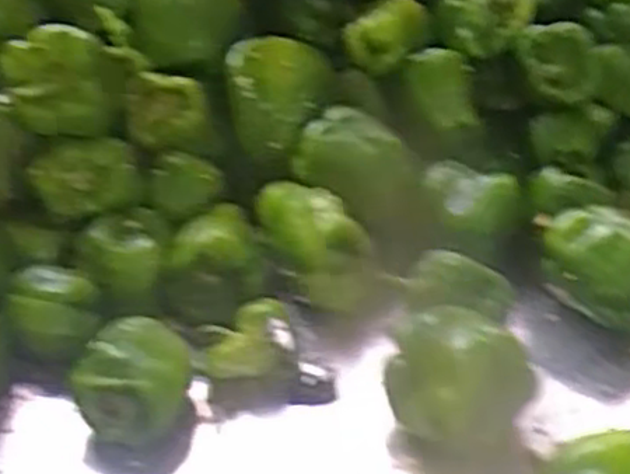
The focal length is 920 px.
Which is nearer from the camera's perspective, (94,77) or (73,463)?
(73,463)

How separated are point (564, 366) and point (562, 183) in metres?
0.164

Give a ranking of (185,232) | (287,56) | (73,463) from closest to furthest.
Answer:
(73,463), (185,232), (287,56)

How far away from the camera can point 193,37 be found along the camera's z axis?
820mm

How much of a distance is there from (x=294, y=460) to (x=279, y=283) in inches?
6.16

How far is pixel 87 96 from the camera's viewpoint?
77.5 cm

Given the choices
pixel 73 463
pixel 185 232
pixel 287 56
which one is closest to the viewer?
pixel 73 463

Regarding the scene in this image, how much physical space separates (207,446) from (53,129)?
280mm

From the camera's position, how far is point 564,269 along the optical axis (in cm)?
73.3

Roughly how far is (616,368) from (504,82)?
286 mm

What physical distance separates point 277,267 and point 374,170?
0.384ft

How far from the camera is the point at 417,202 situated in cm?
79.1

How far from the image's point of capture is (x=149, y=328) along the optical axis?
27.15 inches

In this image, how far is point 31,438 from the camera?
2.265ft

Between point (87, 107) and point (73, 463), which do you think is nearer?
point (73, 463)

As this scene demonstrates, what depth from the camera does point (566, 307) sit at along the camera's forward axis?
750 millimetres

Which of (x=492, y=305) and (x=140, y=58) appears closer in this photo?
(x=492, y=305)

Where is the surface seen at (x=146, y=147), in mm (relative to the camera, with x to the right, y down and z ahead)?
(-142, -77, 822)

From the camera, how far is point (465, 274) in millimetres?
729

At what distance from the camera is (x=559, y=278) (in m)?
0.740

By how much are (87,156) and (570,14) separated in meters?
0.454

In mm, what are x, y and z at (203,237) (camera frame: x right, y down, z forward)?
(-85, 0, 748)

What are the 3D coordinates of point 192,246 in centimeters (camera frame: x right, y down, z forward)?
(-9.4, 0.7, 74.9)
